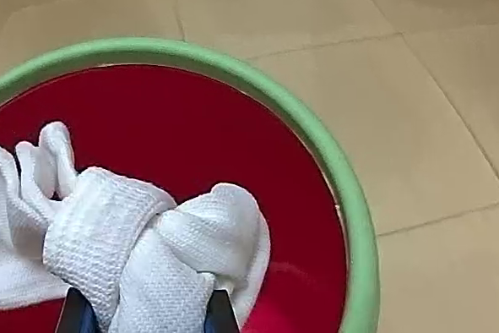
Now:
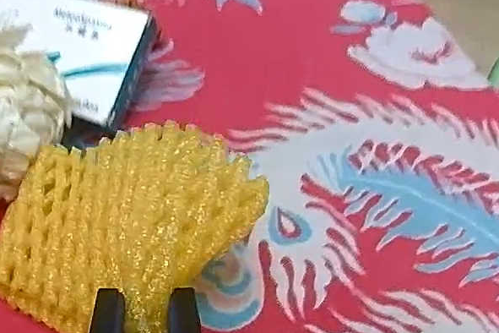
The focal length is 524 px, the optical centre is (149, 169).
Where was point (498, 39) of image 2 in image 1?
[264, 25]
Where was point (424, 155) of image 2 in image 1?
out of view
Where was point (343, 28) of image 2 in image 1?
out of view
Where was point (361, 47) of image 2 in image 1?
out of view
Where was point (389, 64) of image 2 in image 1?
out of view
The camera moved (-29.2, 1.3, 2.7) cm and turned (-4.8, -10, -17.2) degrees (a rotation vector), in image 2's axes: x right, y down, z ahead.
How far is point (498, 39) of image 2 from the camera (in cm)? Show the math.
In image 1: (264, 25)
Lens distortion: too large to triangulate
Estimated depth ~ 105.3 cm
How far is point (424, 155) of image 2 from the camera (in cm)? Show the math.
In image 1: out of view, so can't triangulate
Estimated depth ~ 18.6 cm
